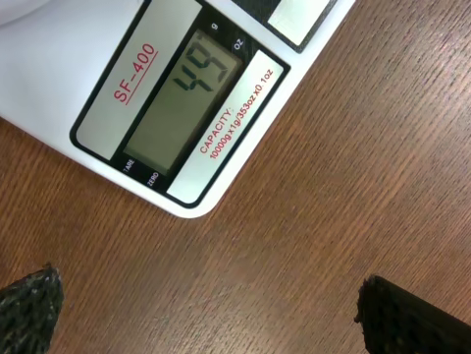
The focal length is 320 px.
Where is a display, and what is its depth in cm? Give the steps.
Pixel: (206, 68)
Edges: (145, 162), (220, 45)
Size in pixels = √((220 - 145)² + (162 - 45)²) = 139 px
True size ≈ 5.1 cm
Depth = focal length × true size / size in pixels = 320 × 5.1 / 139 = 11.7 cm
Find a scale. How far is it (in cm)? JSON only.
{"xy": [147, 84], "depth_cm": 11.5}
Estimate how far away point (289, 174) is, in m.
0.145
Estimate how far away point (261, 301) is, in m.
0.159
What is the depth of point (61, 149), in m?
0.117
